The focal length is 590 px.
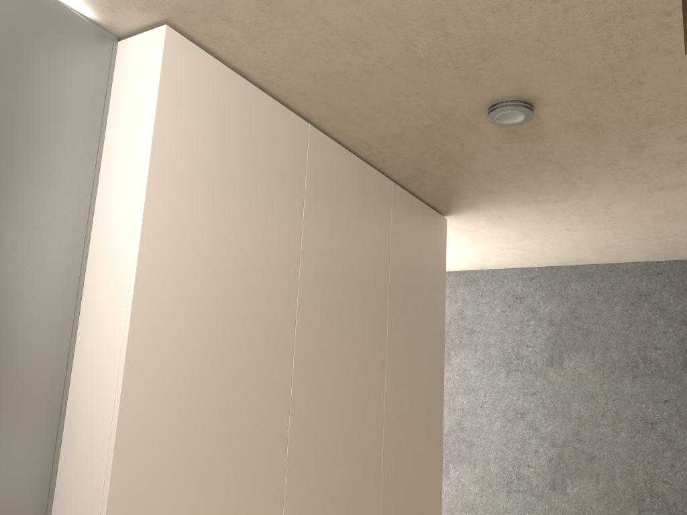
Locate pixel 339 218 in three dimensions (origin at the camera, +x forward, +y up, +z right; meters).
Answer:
(2.69, 0.18, -0.02)

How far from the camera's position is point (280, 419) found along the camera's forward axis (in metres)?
2.23

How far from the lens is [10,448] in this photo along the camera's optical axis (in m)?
1.55

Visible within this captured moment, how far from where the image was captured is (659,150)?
265cm

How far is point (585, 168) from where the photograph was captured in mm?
2905

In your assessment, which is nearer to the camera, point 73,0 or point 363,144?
point 73,0

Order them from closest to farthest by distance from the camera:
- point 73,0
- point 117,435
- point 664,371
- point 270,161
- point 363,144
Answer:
point 117,435
point 73,0
point 270,161
point 363,144
point 664,371

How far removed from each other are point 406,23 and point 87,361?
138 centimetres

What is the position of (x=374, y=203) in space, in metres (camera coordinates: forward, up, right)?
(2.99, 0.27, 0.16)

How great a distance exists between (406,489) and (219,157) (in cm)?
204

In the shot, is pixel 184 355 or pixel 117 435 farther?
pixel 184 355

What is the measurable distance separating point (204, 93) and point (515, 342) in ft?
13.3

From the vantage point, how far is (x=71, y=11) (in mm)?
1780

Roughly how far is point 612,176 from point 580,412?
8.52 ft

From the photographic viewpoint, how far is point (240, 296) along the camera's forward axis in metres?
2.08

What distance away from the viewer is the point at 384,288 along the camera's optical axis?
303 centimetres

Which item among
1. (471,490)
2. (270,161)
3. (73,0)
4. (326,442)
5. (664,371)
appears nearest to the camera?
(73,0)

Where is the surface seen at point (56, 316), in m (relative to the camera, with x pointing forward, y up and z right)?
(1.70, -0.17, -0.82)

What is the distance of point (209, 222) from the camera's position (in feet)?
6.45

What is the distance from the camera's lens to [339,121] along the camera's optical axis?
2517 mm

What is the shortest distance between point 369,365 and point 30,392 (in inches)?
62.1

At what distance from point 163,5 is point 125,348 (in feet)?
3.34

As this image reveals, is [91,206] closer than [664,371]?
Yes
